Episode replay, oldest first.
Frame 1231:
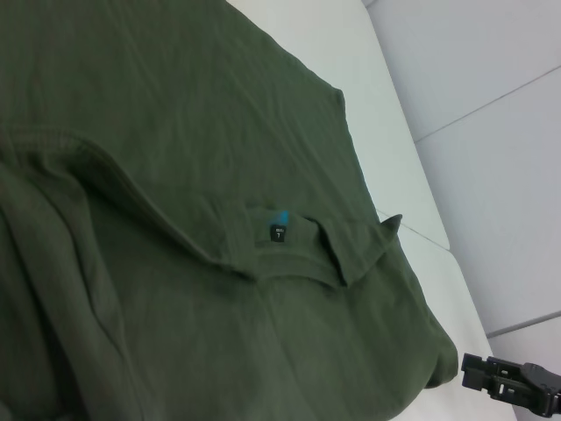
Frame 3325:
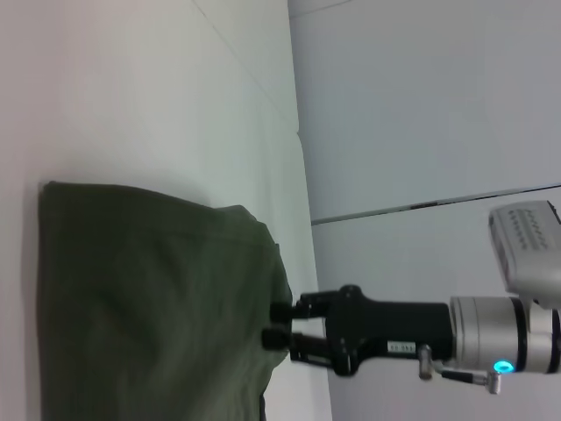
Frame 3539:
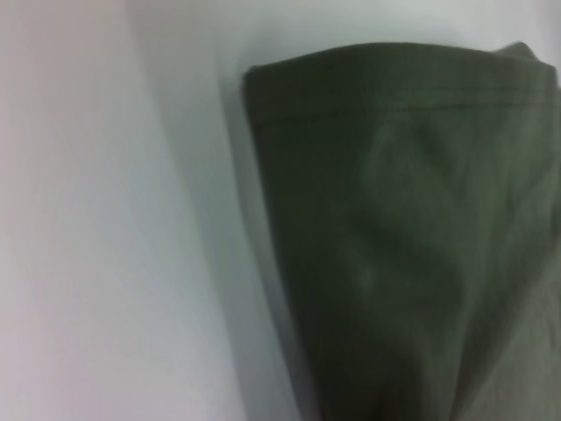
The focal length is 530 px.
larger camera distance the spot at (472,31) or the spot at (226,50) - The spot at (472,31).
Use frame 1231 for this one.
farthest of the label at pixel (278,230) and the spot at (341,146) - The spot at (341,146).
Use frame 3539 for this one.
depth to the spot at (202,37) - 0.179 m.
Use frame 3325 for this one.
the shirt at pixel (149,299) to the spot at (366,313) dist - 0.217 m.
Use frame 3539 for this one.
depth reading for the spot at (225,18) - 0.187 m.
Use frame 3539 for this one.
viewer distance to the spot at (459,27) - 0.331 m.
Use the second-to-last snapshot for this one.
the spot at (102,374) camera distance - 0.247 m.
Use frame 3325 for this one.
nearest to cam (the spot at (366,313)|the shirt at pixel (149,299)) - The shirt at pixel (149,299).
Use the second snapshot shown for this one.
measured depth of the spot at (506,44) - 0.835 m.
